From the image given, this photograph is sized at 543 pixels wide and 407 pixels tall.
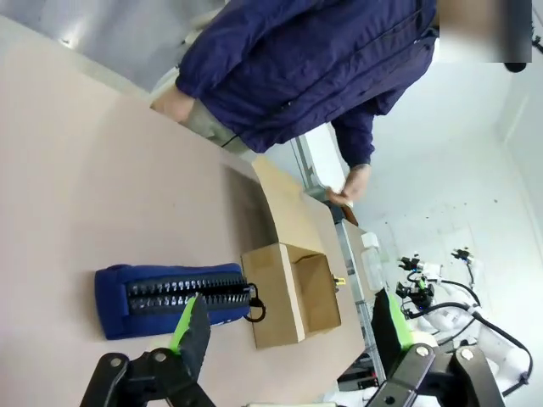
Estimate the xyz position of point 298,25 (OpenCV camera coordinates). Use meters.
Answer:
(0.050, -0.346, 0.512)

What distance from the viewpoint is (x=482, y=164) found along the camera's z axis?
2.87 m

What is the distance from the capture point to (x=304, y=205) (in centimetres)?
77.5

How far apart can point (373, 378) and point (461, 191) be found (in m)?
2.27

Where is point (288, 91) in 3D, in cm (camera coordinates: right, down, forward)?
(3.5, -24.0, 60.4)

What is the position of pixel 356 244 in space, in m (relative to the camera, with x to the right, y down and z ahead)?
(0.618, 0.266, 2.177)

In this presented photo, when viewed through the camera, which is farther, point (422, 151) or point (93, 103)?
point (422, 151)

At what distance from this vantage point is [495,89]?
231.3cm

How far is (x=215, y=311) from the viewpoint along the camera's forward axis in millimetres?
333

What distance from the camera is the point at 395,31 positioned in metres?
0.52

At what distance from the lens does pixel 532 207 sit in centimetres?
248.6

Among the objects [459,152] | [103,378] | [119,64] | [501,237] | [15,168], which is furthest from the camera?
[459,152]

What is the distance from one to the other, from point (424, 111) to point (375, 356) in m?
2.20

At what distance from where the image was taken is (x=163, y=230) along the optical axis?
433mm

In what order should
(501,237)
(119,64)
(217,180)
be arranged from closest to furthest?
1. (217,180)
2. (119,64)
3. (501,237)

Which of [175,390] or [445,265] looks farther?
[445,265]

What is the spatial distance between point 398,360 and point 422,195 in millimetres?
3513

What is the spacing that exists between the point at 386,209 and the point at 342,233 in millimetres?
1529

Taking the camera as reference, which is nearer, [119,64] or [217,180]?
[217,180]

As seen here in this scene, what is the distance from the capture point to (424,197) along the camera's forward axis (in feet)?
10.40

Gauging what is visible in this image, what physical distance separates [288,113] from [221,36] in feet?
0.81

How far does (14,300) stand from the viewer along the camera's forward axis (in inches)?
8.32

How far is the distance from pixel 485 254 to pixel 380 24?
3.12m
